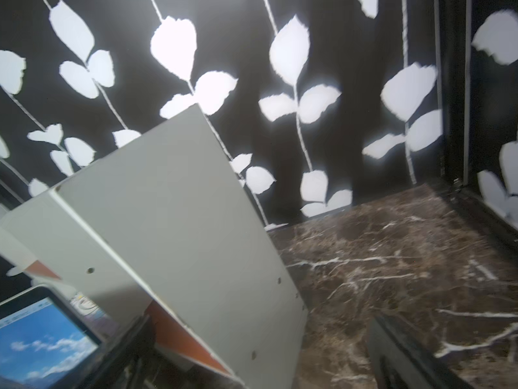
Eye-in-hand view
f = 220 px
Q1. Do you know how far the fingertips are from the laptop at x=22, y=345 in millimeters? Reply in plain English.
A1. I estimate 268mm.

